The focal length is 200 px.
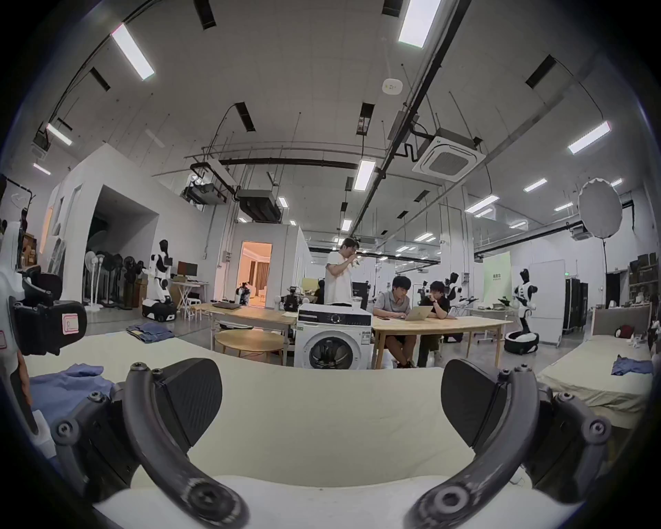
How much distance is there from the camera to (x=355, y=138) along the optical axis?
4.97 m

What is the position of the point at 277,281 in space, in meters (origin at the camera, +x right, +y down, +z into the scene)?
(-1.787, 0.559, 6.428)

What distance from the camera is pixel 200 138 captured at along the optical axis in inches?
183.92

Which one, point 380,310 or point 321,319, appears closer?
point 321,319

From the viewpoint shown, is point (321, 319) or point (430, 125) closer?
point (321, 319)

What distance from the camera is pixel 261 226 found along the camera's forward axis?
21.732 feet

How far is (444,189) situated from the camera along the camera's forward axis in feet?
21.47

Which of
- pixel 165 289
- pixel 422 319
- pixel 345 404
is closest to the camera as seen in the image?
pixel 345 404

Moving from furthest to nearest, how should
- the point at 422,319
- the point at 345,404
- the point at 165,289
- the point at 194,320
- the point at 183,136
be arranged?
the point at 183,136 > the point at 194,320 > the point at 165,289 > the point at 422,319 > the point at 345,404

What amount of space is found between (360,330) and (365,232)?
28.632 ft

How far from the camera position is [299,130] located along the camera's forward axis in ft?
15.71

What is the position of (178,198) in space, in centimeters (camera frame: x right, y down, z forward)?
(-429.8, -185.5, 424.1)

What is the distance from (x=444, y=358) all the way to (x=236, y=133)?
773.3 cm

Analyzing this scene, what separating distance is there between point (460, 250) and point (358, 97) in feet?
19.02

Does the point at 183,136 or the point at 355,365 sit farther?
the point at 183,136

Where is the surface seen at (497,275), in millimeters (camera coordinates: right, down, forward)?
(4289, 284, 3806)

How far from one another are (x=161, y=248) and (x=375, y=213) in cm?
918.2

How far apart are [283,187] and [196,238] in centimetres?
440.1

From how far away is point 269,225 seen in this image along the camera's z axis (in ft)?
21.82

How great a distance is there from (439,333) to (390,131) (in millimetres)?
5256

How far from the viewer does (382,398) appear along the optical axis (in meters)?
0.67

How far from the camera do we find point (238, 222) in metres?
6.52

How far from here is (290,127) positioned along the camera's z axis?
183.07 inches
